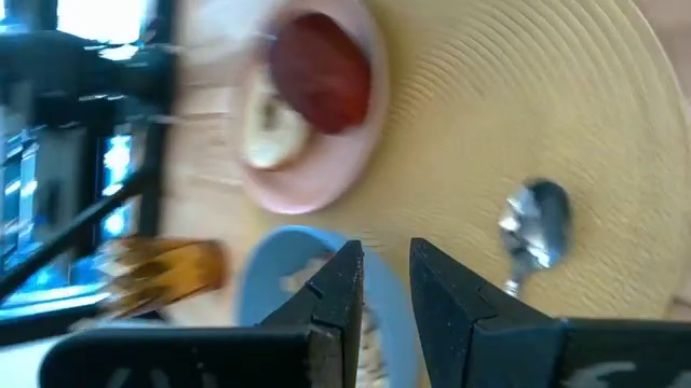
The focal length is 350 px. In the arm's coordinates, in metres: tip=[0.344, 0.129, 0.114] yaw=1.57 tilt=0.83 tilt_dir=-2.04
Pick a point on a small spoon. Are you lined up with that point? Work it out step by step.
Small spoon: at (536, 220)
Going straight down, the gripper lands at: (521, 226)
Error right in the picture ≈ 0.008 m
Error up in the picture ≈ 0.004 m
Picture right, in the arm's axes = (cos(yaw), sin(yaw)) = (cos(1.57), sin(1.57)) = (0.001, 1.000)
Picture up, in the arm's axes = (-sin(yaw), cos(yaw)) = (-1.000, 0.001)
Move = error right × picture right + error up × picture up = 0.008 × (0.001, 1.000) + 0.004 × (-1.000, 0.001) = (-0.004, 0.008) m
Target = tip + move = (0.344, 0.129) + (-0.004, 0.008) = (0.340, 0.137) m
Distance to move = √((-0.004)² + 0.008²) = 0.009 m
Lined up (within 0.02 m)? 0.009 < 0.02, so yes
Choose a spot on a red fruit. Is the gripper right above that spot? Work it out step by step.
Red fruit: at (317, 60)
Going straight down, the gripper lands at: (521, 226)
Error right in the picture ≈ -0.109 m
Error up in the picture ≈ 0.105 m
Picture right, in the arm's axes = (cos(yaw), sin(yaw)) = (cos(1.57), sin(1.57)) = (0.001, 1.000)
Picture up, in the arm's axes = (-sin(yaw), cos(yaw)) = (-1.000, 0.001)
Move = error right × picture right + error up × picture up = -0.109 × (0.001, 1.000) + 0.105 × (-1.000, 0.001) = (-0.105, -0.109) m
Target = tip + move = (0.344, 0.129) + (-0.105, -0.109) = (0.239, 0.020) m
Distance to move = √((-0.105)² + (-0.109)²) = 0.151 m
Lined up (within 0.02 m)? 0.151 ≥ 0.02, so no
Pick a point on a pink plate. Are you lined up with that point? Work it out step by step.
Pink plate: at (294, 190)
Going straight down, the gripper lands at: (521, 226)
Error right in the picture ≈ -0.195 m
Error up in the picture ≈ 0.019 m
Picture right, in the arm's axes = (cos(yaw), sin(yaw)) = (cos(1.57), sin(1.57)) = (0.001, 1.000)
Picture up, in the arm's axes = (-sin(yaw), cos(yaw)) = (-1.000, 0.001)
Move = error right × picture right + error up × picture up = -0.195 × (0.001, 1.000) + 0.019 × (-1.000, 0.001) = (-0.019, -0.195) m
Target = tip + move = (0.344, 0.129) + (-0.019, -0.195) = (0.325, -0.066) m
Distance to move = √((-0.019)² + (-0.195)²) = 0.196 m
Lined up (within 0.02 m)? 0.196 ≥ 0.02, so no
